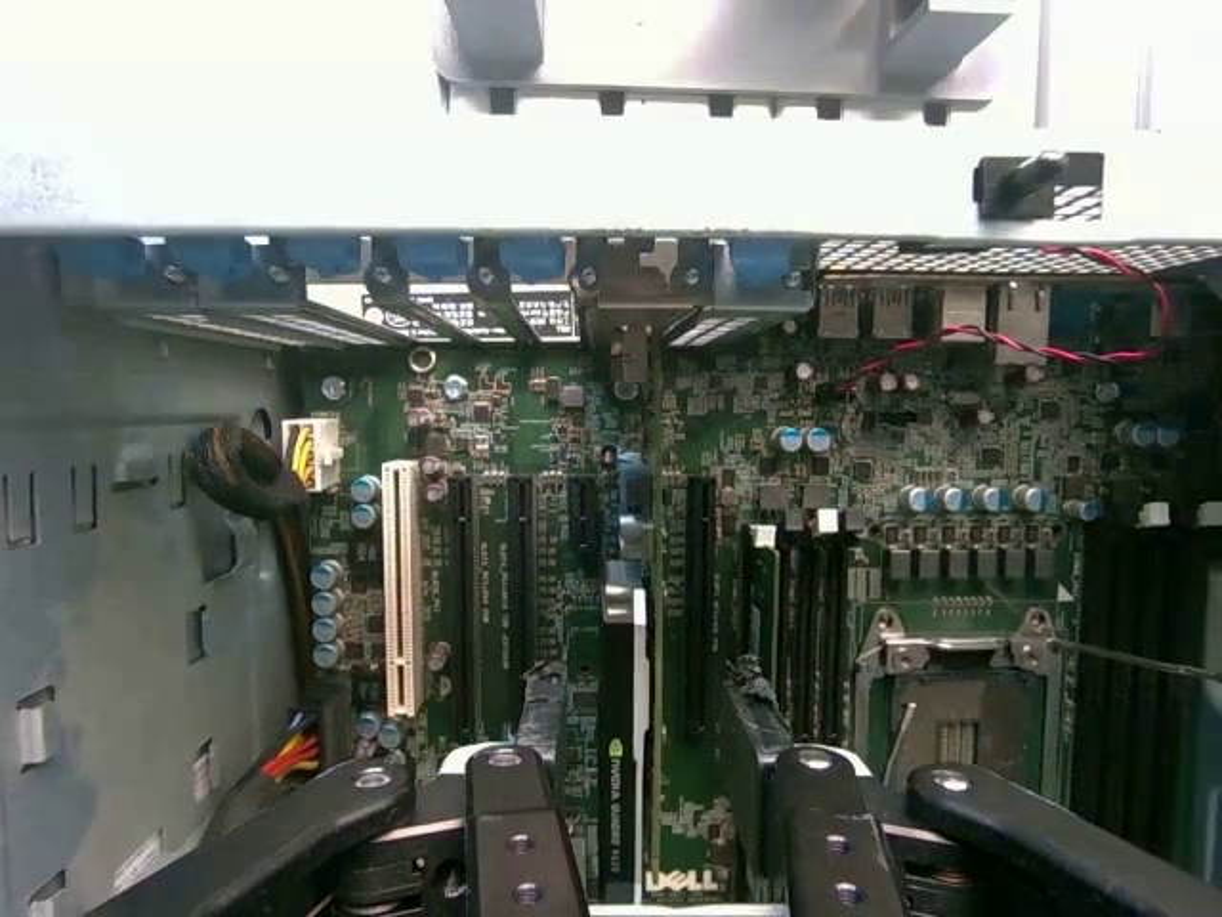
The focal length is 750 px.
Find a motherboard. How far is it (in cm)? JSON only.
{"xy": [821, 526], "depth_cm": 24.6}
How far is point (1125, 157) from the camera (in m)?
0.110
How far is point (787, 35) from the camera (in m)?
0.266
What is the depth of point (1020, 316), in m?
0.232
